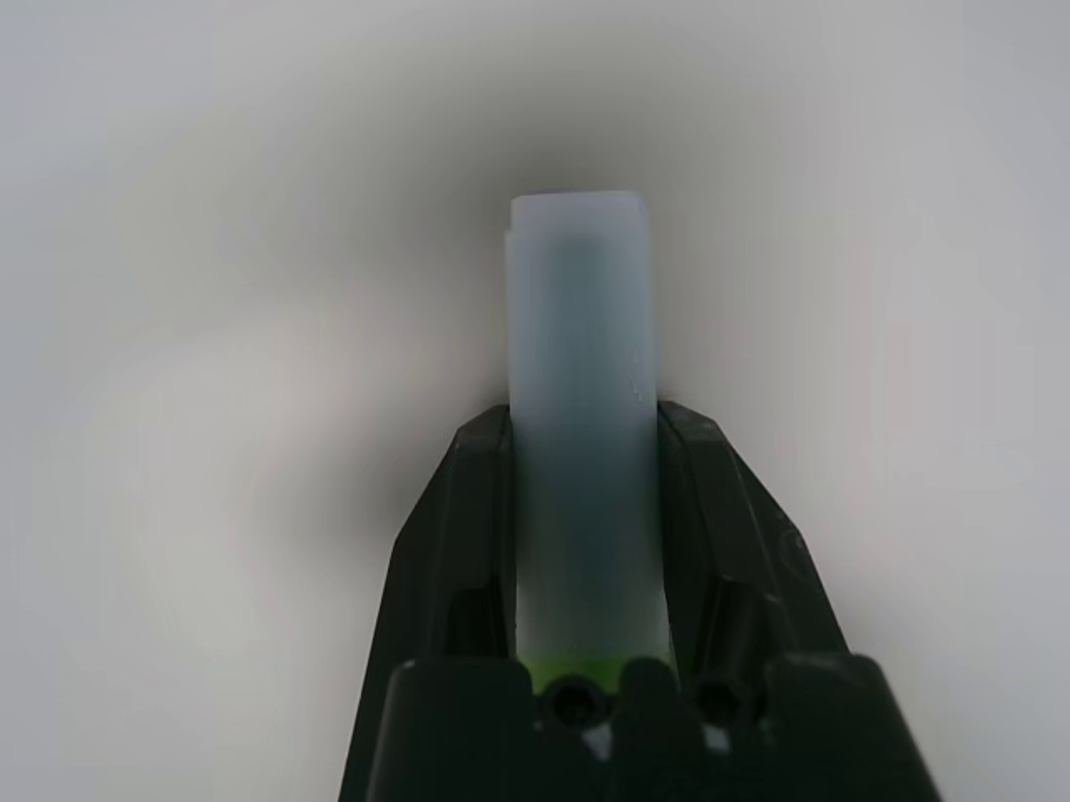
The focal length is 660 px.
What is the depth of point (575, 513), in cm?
10.7
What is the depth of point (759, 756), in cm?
5.6
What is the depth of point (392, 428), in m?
0.12
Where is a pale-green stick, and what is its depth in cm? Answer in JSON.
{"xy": [580, 418], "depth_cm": 10.7}
